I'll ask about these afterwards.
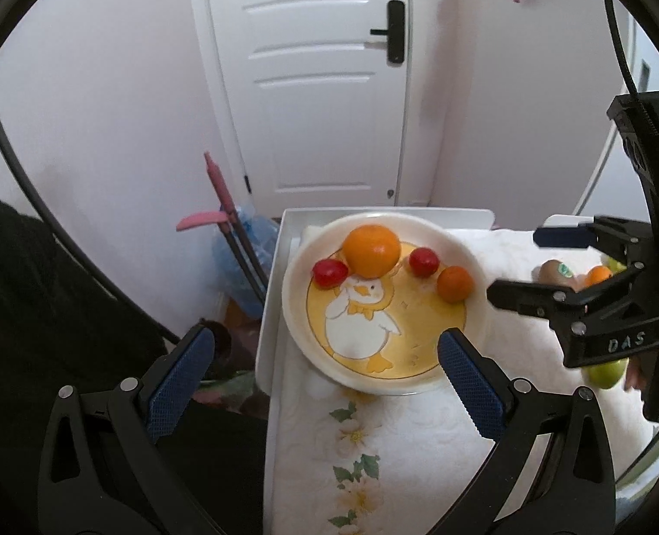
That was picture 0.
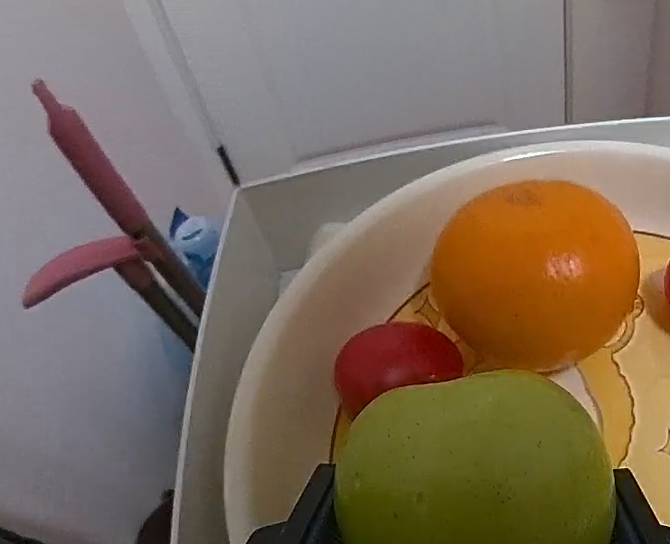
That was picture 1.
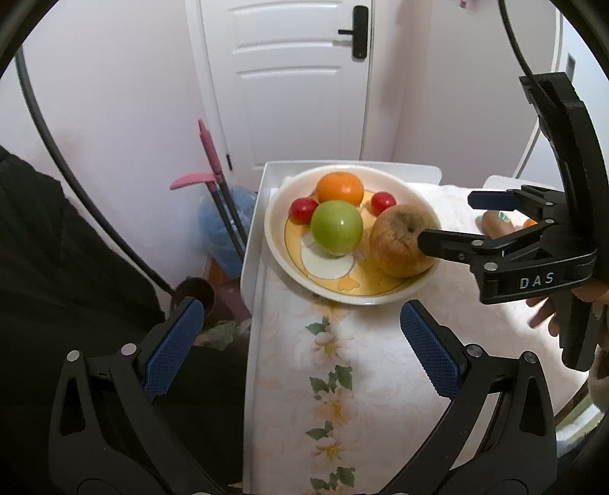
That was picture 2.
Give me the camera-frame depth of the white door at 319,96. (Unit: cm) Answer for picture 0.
89.7
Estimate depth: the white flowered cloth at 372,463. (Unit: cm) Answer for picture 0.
16.9
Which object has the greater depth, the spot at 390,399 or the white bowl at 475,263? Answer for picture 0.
white bowl at 475,263
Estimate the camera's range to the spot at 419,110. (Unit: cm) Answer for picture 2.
82.0
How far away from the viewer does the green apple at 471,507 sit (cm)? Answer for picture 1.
8.0
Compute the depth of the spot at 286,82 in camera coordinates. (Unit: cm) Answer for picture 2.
91.8
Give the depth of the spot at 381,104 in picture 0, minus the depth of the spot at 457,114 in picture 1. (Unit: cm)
-19.7
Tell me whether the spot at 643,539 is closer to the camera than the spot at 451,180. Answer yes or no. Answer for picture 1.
Yes.
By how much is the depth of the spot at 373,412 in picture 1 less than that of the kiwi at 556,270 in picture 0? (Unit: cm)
13.0
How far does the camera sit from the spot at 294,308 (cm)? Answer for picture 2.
21.3
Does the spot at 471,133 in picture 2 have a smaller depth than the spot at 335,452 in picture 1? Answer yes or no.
No.
